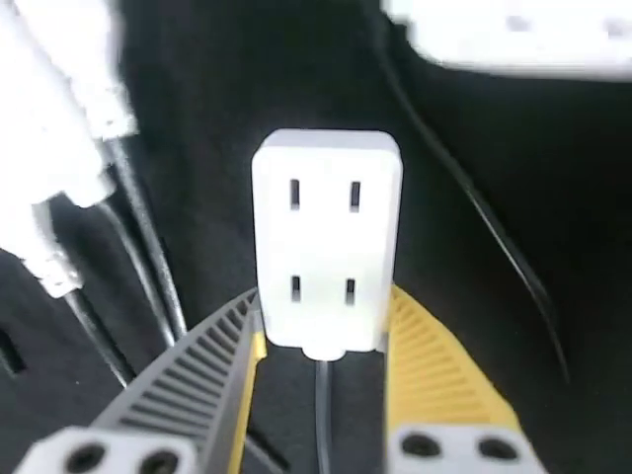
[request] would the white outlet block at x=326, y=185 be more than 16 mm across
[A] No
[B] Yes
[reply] B
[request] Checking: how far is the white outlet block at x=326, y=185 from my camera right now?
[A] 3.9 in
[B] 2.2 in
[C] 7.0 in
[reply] A
